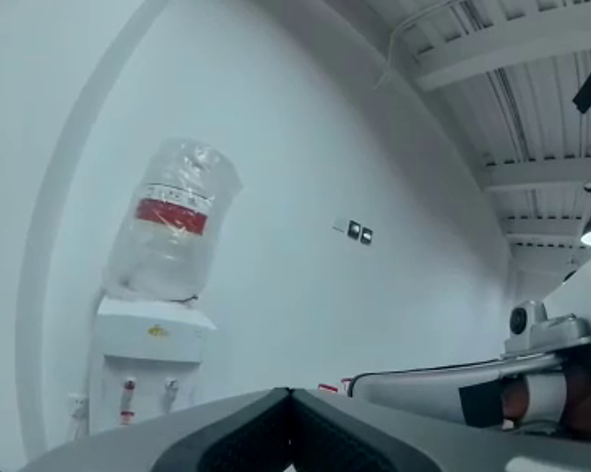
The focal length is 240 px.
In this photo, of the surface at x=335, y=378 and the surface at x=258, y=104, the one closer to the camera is the surface at x=258, y=104.
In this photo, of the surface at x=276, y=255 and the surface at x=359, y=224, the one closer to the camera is the surface at x=276, y=255.
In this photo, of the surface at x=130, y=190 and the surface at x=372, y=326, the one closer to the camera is the surface at x=130, y=190.
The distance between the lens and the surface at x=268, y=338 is 104.9 cm.
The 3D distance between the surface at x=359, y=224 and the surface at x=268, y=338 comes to 82.6 cm.
